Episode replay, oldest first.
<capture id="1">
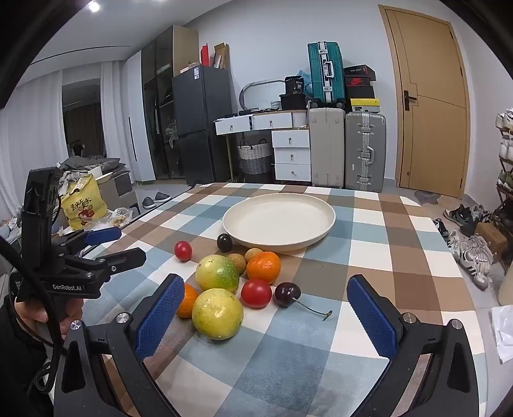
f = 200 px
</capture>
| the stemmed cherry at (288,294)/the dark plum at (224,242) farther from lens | The dark plum |
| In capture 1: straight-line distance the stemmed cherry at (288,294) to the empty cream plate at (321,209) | 246mm |
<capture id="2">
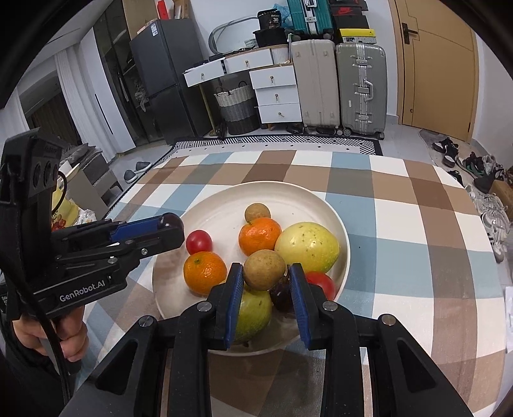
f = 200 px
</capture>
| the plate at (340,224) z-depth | 194mm |
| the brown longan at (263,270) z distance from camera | 124mm |
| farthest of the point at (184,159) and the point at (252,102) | The point at (252,102) |
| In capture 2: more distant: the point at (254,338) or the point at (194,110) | The point at (194,110) |
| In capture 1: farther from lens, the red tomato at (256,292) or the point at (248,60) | The point at (248,60) |
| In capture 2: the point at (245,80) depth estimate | 1528mm |
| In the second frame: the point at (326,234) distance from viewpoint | 166mm |
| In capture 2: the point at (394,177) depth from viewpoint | 271mm |
